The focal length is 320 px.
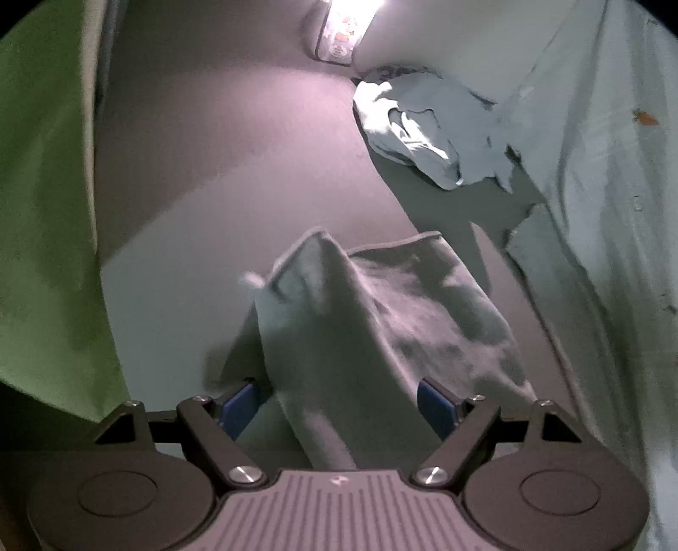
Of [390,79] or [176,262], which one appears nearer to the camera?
[176,262]

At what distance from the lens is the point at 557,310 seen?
34.0cm

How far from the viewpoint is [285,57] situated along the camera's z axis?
13.61 inches

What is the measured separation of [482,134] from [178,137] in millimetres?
416

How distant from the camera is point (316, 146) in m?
0.274

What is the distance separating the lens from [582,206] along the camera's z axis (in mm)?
467

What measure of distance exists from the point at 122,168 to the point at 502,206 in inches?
17.46

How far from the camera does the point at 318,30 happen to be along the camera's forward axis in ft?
1.175

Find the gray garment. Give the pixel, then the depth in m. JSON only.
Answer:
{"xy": [382, 322], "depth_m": 0.199}

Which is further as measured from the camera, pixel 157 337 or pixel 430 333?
pixel 430 333

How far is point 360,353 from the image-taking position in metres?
0.183

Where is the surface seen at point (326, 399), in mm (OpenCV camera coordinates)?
(-7, 53, 171)

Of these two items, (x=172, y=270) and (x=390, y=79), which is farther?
(x=390, y=79)

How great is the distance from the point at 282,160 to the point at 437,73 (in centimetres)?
33.9

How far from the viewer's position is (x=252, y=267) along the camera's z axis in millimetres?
195

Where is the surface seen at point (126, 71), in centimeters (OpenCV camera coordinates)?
(-23.5, -25.7, 22.0)

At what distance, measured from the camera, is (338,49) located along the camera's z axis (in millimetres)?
377

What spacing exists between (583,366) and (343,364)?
13.92 inches
